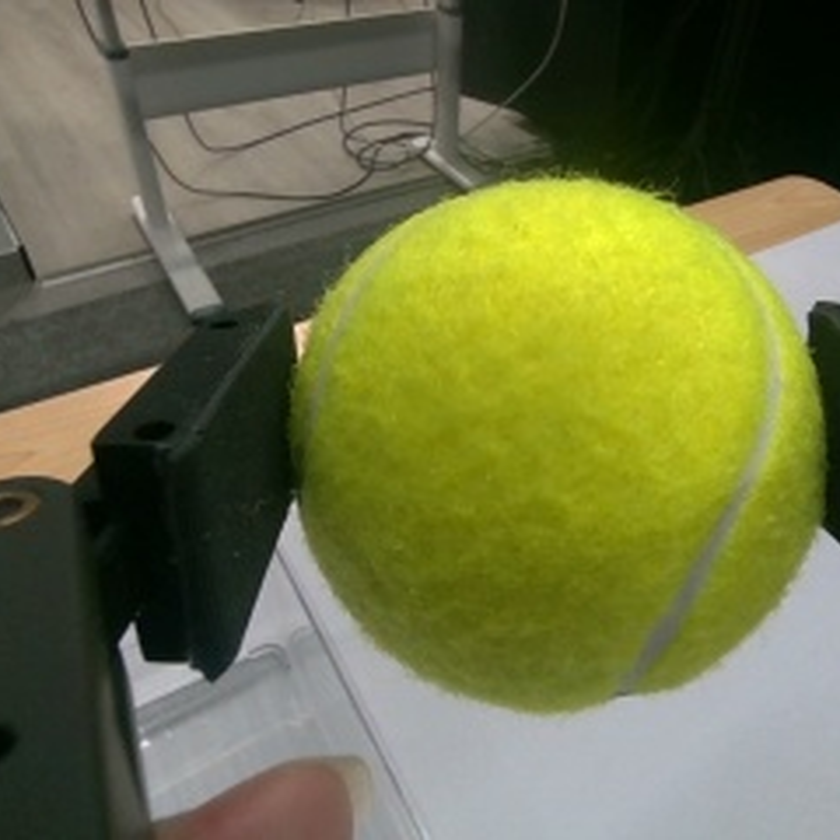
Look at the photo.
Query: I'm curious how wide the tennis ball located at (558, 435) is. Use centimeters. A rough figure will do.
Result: 7 centimeters.
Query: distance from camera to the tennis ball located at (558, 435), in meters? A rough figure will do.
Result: 0.08 meters.
